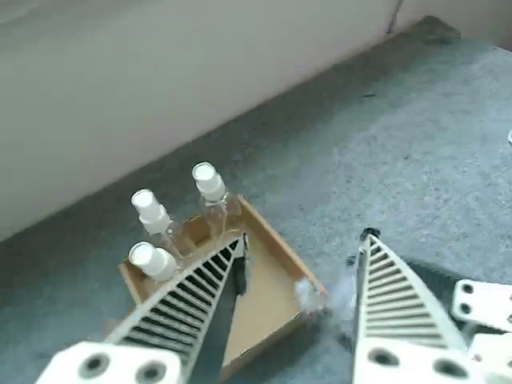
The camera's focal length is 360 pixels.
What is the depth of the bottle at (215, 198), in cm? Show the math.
True size: about 3.4 cm
Endpoints: (199, 204), (231, 193)
Size in pixels = sqrt((231 - 199)^2 + (204 - 193)^2) = 34 px
Distance from the camera = focal length * true size / size in pixels = 360 * 3.4 / 34 = 36.0 cm
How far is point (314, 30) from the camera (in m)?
0.56
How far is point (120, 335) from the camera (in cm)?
8.4
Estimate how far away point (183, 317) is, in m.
0.10
